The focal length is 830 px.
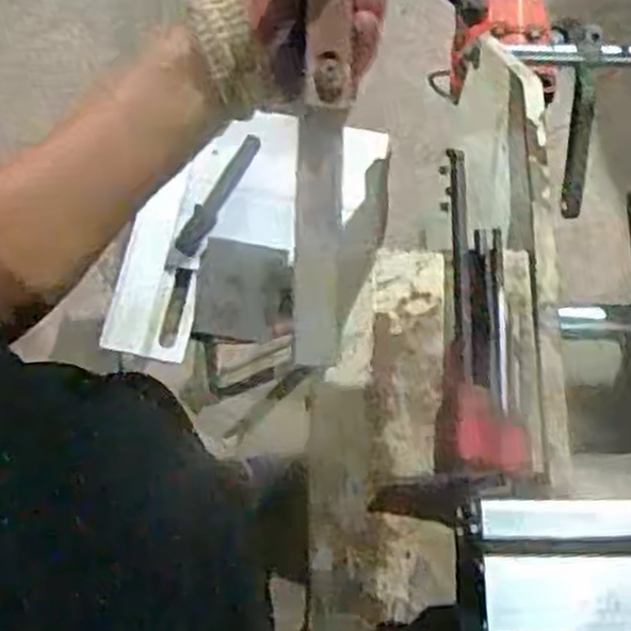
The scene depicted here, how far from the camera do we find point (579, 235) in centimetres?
167.0

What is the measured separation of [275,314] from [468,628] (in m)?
0.579

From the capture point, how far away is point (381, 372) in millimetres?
510

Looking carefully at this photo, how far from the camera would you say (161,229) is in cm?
105.9

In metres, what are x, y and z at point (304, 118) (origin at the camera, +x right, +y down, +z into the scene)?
(-0.006, -0.110, 0.461)

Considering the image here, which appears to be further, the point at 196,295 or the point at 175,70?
the point at 196,295

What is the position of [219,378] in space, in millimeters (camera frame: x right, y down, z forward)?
(-164, 108, 1426)

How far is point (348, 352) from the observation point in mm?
526

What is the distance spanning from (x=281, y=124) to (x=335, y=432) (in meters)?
0.634

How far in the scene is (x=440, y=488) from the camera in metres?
0.472

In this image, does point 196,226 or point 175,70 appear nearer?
point 175,70

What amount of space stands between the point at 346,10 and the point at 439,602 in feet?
1.089

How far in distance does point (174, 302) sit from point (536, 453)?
630 mm

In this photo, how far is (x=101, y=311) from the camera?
102.9cm

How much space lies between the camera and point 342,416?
1.695 ft

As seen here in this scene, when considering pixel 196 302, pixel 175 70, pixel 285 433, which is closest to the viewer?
pixel 175 70

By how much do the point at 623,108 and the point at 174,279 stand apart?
1.013m

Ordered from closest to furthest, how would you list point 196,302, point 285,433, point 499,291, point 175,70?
1. point 175,70
2. point 499,291
3. point 196,302
4. point 285,433

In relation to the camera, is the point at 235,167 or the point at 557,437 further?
the point at 235,167

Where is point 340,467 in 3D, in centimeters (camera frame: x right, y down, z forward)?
(1.5, 9.2, 50.6)

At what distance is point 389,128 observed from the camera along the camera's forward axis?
111.3 cm

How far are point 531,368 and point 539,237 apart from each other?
91mm

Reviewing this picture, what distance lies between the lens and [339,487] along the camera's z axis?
0.501 m
